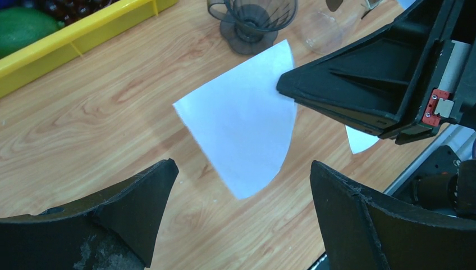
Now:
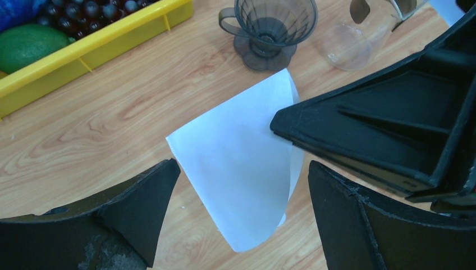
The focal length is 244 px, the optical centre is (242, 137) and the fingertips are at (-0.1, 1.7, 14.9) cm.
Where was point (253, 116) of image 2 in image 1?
[259, 80]
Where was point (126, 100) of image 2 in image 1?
[118, 84]
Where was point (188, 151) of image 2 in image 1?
[196, 114]
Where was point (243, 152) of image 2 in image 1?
[249, 110]
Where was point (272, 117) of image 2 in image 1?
[277, 80]
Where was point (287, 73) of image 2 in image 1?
[286, 43]
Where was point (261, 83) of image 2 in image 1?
[264, 52]
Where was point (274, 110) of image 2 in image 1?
[278, 74]
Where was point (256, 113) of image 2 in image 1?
[261, 77]
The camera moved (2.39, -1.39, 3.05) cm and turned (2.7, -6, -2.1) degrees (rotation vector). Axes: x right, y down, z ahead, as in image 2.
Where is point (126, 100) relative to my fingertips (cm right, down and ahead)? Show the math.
Same point in image 1: (118, 84)
Lens distortion: small
Corrected for the turn = (118, 84) rotated by (-2.7, 6, 2.1) degrees = (151, 94)
Parallax in x = 151 - 126 = 25 px
Pixels from centre = 151 - 242 = -91 px
Depth = (focal length × move right - pixels from centre × move ahead) / parallax = (244 × 2.39 - (-91) × 3.05) / 25 = (583.16 - (-277.55)) / 25 = 860.71 / 25 = 34.4 cm
Right of the camera ≈ -16.6 cm
Down from the camera ≈ -5.2 cm
From the fingertips = (right, down, depth) - fingertips = (-16.6, -5.2, 34.4) - (-0.1, 1.7, 14.9) = (-16.5, -6.9, 19.5) cm
If I closed now, would that point be between the fingertips? no
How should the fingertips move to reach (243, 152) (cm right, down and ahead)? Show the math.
Same point in image 1: (249, 110)
Lens distortion: small
Corrected for the turn = (249, 110) rotated by (-2.7, 6, 2.1) degrees = (275, 122)
Parallax in x = 275 - 243 = 32 px
Pixels from centre = 275 - 242 = 33 px
Depth = (focal length × move right - pixels from centre × move ahead) / parallax = (244 × 2.39 - 33 × 3.05) / 32 = (583.16 - 100.65) / 32 = 482.51 / 32 = 15.1 cm
Right of the camera = (x - centre x) × depth / focal length = (243 - 242) × 15.1 / 244 = 0.1 cm
Down from the camera = (y - centre y) × depth / focal length = (152 - 137) × 15.1 / 244 = 0.9 cm
From the fingertips = (right, down, depth) - fingertips = (0.1, 0.9, 15.1) - (-0.1, 1.7, 14.9) = (0.2, -0.8, 0.2) cm
If I closed now, would that point be between the fingertips? maybe
